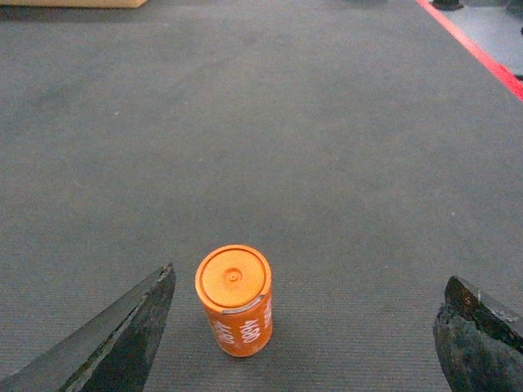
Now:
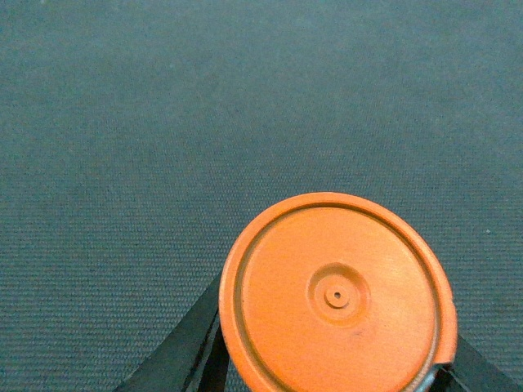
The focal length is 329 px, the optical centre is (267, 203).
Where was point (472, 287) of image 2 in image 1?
[372, 296]
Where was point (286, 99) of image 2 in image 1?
[272, 183]
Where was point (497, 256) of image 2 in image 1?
[388, 279]
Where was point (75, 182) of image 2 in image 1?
[141, 232]
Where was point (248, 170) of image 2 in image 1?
[246, 227]
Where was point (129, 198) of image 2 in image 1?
[175, 242]
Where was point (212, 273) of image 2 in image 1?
hidden
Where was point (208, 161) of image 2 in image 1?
[223, 221]
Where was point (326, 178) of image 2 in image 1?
[294, 233]
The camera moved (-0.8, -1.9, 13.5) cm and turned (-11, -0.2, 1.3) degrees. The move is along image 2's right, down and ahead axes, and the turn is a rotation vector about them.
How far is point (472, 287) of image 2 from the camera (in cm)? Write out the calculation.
Same point in image 1: (372, 296)
Lens distortion: small
Corrected for the turn = (372, 296) rotated by (11, 0.2, -1.3) degrees = (371, 228)
Shift in x = 371 − 472 = -101 px
Pixels from centre = 371 − 267 = 104 px
Depth = (focal length × move right − pixels from centre × move ahead) ÷ shift = (329 × (-0.8) − 104 × 13.5) ÷ (-101) = (-263.2 − 1404) ÷ (-101) = -1667.2 ÷ (-101) = 16.5 cm
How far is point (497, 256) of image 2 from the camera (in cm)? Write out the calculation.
Same point in image 1: (388, 279)
Lens distortion: small
Corrected for the turn = (388, 279) rotated by (11, 0.2, -1.3) degrees = (387, 212)
Shift in x = 387 − 497 = -110 px
Pixels from centre = 387 − 267 = 120 px
Depth = (focal length × move right − pixels from centre × move ahead) ÷ shift = (329 × (-0.8) − 120 × 13.5) ÷ (-110) = (-263.2 − 1620) ÷ (-110) = -1883.2 ÷ (-110) = 17.1 cm
